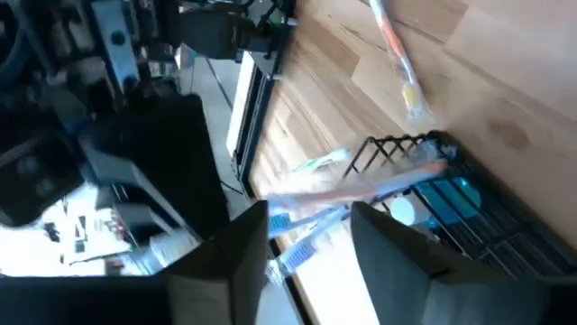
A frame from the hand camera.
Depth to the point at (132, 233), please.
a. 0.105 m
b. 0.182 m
b.

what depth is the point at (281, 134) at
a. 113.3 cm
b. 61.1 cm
b.

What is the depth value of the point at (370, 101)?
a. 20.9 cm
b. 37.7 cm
b.

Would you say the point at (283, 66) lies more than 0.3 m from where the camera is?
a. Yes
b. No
a.

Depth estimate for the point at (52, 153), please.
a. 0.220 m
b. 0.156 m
b.

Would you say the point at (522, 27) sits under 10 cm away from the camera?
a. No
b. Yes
a.

